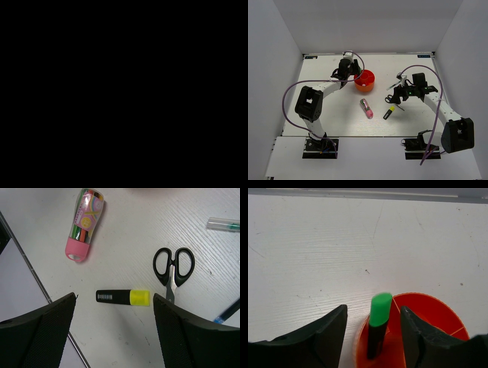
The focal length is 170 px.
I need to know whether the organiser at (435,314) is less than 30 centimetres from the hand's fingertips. Yep.
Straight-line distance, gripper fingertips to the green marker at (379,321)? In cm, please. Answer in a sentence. The gap from the gripper tips to the green marker at (379,321) is around 2.3 centimetres.
